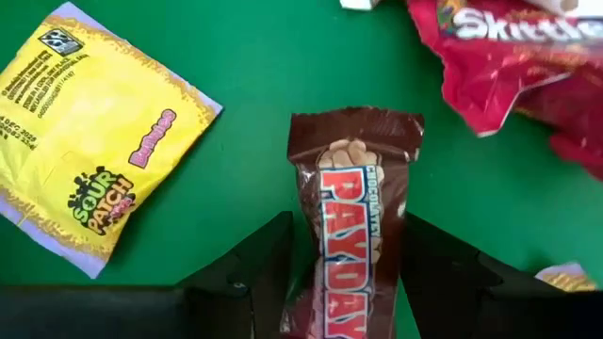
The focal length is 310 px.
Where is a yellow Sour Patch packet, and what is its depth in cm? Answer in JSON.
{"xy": [89, 141], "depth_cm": 11.2}
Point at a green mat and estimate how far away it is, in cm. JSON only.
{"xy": [246, 179], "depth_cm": 11.8}
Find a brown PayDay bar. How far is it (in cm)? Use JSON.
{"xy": [350, 236], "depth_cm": 8.7}
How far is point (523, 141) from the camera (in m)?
0.11
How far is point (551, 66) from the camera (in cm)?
8.9
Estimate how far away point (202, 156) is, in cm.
11.9
